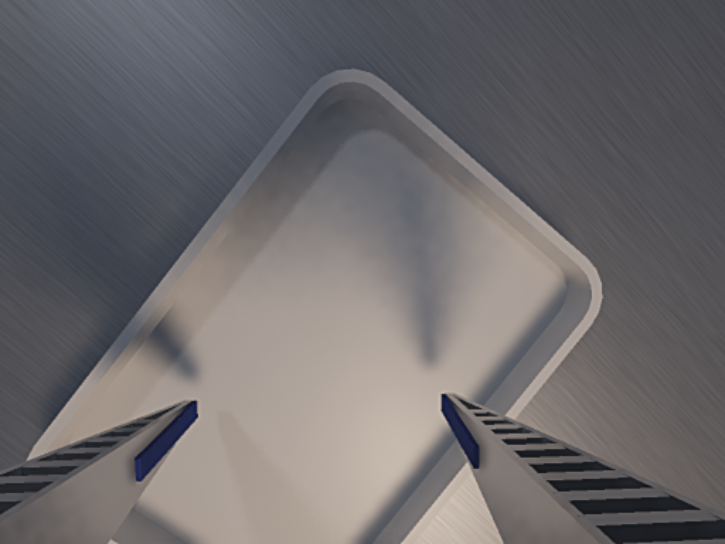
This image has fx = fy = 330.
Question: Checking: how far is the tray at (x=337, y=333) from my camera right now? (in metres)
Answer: 0.121 metres

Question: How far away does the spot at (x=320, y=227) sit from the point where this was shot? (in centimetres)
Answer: 11.8 centimetres

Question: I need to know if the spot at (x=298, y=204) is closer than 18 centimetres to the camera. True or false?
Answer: true

